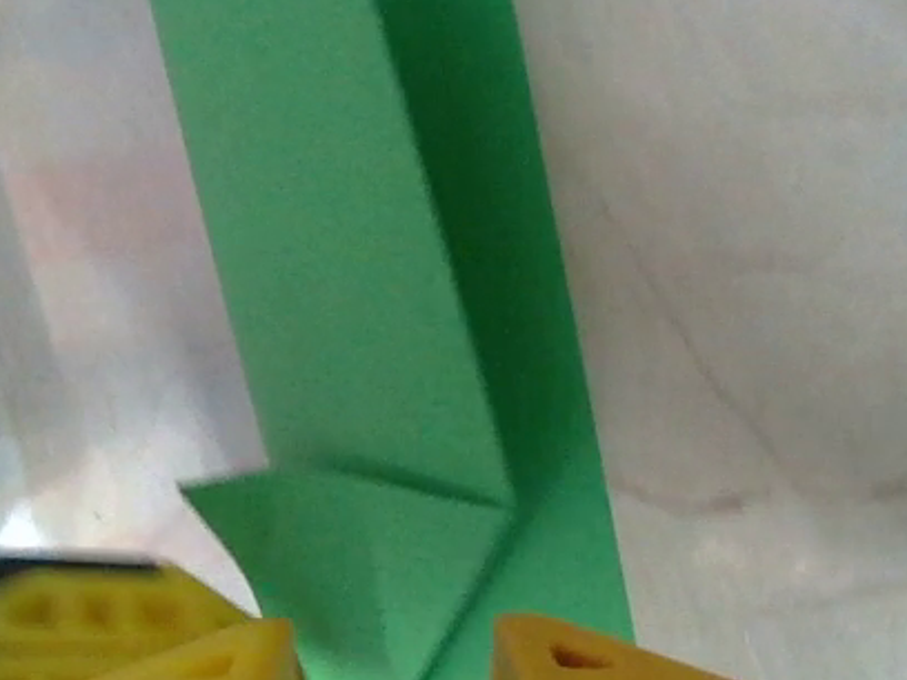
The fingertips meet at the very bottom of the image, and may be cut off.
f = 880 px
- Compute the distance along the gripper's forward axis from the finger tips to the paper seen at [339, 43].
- 69 mm.
